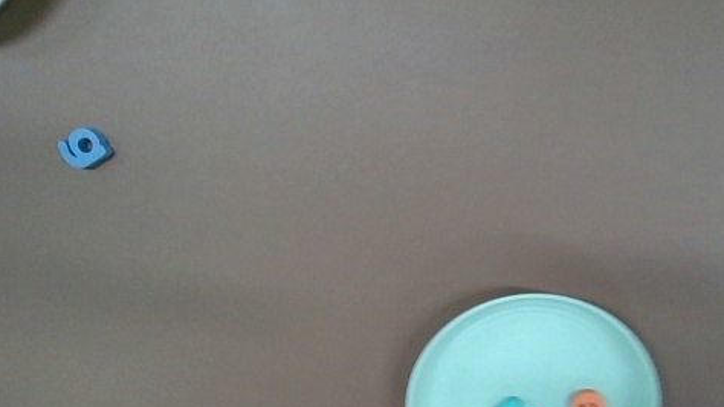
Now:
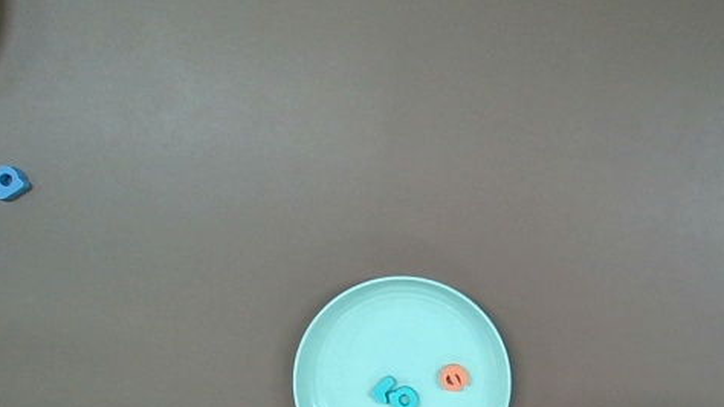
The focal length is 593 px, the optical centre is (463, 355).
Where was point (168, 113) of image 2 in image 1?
[273, 70]
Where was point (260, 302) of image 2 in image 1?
[371, 303]
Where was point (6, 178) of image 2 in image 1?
[86, 143]
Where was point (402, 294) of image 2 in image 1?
[540, 309]
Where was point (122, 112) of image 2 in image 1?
[218, 66]
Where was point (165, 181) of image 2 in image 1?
[267, 154]
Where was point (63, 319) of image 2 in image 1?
[151, 305]
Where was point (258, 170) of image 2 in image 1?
[379, 147]
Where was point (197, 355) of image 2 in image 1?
[298, 356]
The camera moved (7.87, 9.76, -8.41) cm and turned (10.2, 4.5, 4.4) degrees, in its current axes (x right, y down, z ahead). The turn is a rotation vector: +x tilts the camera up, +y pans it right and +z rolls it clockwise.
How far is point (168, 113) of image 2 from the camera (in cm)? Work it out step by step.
In image 1: (273, 70)
Lens distortion: small
With the camera's turn undone = (273, 70) rotated by (-10.2, -4.5, -4.4) degrees = (217, 201)
Shift in y = 201 - 113 = 88 px
Pixels from centre = 201 - 355 = -154 px
Depth = (focal length * move down - pixels from centre * move ahead) / shift = (593 * 9.76 - (-154) * (-8.41)) / 88 = (5787.68 - 1295.14) / 88 = 4492.54 / 88 = 51.1 cm
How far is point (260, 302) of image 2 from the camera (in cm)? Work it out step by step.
In image 1: (371, 303)
Lens distortion: small
With the camera's turn undone = (371, 303) rotated by (-10.2, -4.5, -4.4) degrees = (323, 418)
Shift in y = 418 - 302 = 116 px
Pixels from centre = 418 - 355 = 63 px
Depth = (focal length * move down - pixels from centre * move ahead) / shift = (593 * 9.76 - 63 * (-8.41)) / 116 = (5787.68 - (-529.83)) / 116 = 6317.51 / 116 = 54.5 cm
